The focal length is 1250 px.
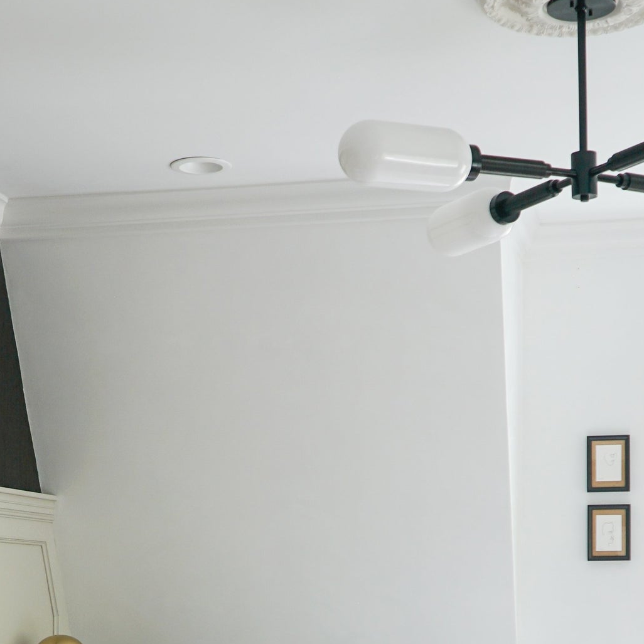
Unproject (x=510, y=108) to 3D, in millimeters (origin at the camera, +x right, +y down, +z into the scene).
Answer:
(519, -589, 3523)

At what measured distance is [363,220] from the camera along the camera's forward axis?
431 cm

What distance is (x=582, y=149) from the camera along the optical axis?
2.59 m

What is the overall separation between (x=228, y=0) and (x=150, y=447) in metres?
2.22

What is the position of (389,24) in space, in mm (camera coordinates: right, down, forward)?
(152, -682, 2911)

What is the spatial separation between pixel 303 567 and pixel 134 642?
763 mm

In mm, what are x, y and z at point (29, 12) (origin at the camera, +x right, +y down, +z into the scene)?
(-656, -693, 2794)

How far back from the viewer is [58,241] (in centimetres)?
443

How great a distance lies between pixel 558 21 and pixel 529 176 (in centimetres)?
55

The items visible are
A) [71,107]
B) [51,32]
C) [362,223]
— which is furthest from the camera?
[362,223]

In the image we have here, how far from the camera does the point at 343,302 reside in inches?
173

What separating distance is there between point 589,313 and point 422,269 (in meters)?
0.97

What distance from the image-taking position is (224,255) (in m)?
4.39

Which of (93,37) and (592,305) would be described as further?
(592,305)

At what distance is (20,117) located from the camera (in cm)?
351

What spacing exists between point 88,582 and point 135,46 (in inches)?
96.5

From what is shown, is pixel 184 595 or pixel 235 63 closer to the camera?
pixel 235 63

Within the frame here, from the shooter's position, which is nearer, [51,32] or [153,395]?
[51,32]

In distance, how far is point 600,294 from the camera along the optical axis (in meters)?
4.97

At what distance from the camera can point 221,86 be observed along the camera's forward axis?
331cm

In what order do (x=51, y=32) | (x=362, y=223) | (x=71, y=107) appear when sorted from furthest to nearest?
1. (x=362, y=223)
2. (x=71, y=107)
3. (x=51, y=32)

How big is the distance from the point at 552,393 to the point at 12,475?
210 centimetres

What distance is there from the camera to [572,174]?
2.48m
